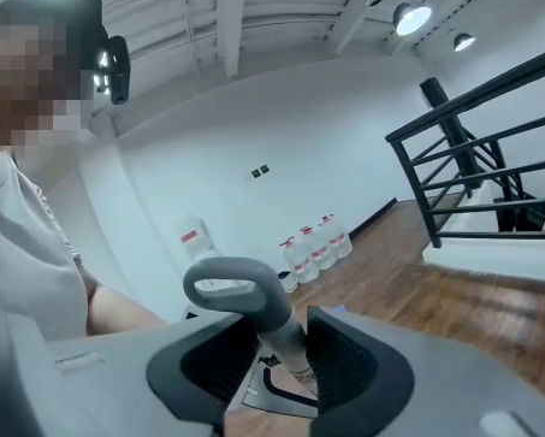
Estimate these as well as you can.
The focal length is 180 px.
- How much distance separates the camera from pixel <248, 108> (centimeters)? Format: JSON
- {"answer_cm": 203.3}
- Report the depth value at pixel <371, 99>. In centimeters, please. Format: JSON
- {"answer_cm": 241.9}
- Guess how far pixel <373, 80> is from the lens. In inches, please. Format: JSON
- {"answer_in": 96.5}
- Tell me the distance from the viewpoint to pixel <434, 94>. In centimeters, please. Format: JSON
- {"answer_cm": 111.6}
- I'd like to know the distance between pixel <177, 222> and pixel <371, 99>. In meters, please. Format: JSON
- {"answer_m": 3.330}
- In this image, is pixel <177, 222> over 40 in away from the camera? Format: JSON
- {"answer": true}
